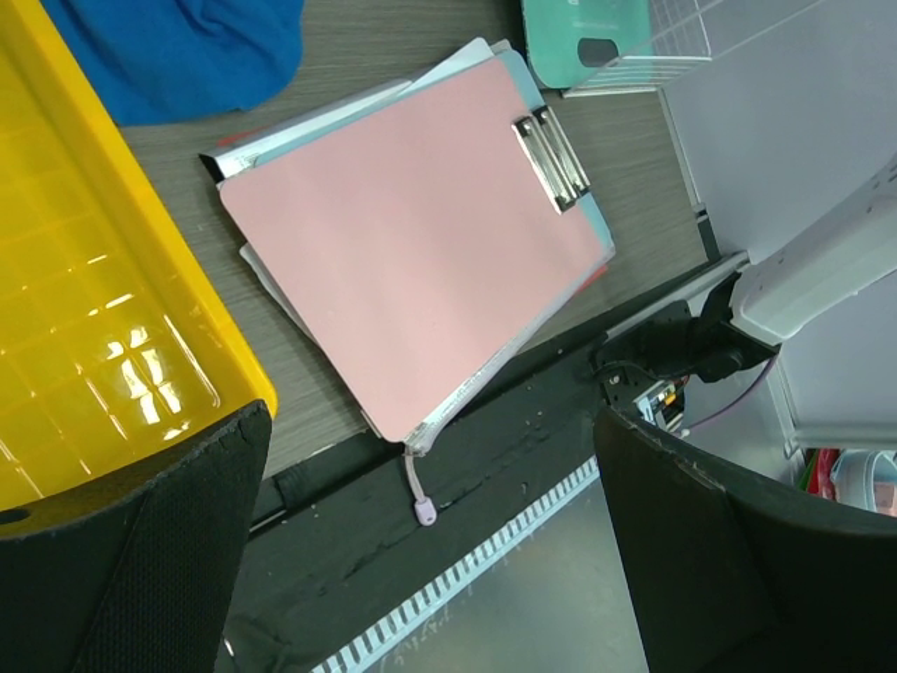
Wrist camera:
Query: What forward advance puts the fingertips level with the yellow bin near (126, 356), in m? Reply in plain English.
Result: Estimated 0.12 meters.
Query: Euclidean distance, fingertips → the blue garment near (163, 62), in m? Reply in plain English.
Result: The gap is 0.32 meters.
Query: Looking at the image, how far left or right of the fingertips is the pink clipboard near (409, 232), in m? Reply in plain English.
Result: From here, 0.03 meters to the left.
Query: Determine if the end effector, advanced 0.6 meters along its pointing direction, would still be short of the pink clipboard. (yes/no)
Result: no
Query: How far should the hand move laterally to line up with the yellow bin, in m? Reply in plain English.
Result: Should be 0.19 meters to the left.
